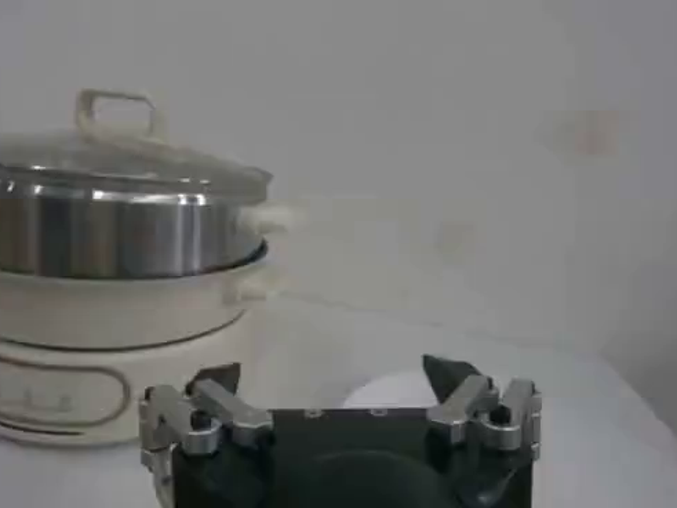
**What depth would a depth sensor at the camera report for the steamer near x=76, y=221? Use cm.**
Approx. 29.1cm.

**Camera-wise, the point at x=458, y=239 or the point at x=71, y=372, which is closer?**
The point at x=71, y=372.

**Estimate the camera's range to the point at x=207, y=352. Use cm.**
Approx. 36.9cm.

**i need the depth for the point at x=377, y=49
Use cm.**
Approx. 63.0cm.

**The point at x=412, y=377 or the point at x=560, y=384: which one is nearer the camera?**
The point at x=412, y=377.

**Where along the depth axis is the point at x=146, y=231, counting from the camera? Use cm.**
Approx. 31.0cm.

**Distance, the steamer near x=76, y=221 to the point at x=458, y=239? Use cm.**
Approx. 51.8cm.

